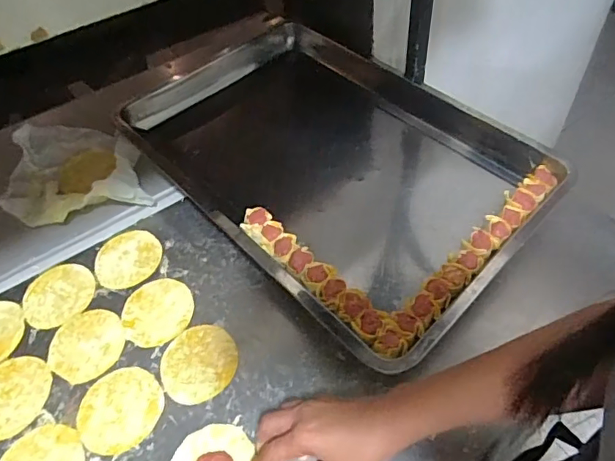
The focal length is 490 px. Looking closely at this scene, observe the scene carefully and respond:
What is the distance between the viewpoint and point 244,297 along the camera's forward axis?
611 mm

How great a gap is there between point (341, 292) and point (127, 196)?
1.091ft

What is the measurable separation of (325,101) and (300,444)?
56.9cm

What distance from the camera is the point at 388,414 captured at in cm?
41.5

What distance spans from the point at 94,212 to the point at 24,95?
326 mm

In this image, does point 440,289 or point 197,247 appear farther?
point 197,247

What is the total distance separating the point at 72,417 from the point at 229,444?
17.0cm

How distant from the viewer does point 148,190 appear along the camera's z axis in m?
0.729

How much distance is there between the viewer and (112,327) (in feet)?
1.970

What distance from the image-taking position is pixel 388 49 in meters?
0.815

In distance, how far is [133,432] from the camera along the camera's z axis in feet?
1.743

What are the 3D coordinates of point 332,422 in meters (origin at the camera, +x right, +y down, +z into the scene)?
(0.022, 0.156, 0.423)

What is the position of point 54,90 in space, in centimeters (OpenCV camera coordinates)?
(-44.4, -25.1, 87.6)

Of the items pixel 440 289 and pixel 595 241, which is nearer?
pixel 440 289

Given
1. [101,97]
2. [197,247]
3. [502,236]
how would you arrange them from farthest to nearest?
[101,97]
[197,247]
[502,236]

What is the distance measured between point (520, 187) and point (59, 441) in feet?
1.957

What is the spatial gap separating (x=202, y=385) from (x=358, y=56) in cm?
57.1

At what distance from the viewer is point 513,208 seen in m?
0.606

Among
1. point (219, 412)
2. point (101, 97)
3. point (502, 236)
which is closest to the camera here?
point (219, 412)

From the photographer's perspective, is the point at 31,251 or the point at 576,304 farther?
the point at 31,251

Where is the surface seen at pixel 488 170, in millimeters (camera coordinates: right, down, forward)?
(266, -89, 692)

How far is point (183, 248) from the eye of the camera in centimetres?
66.2

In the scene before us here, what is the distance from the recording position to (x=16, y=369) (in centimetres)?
58.3
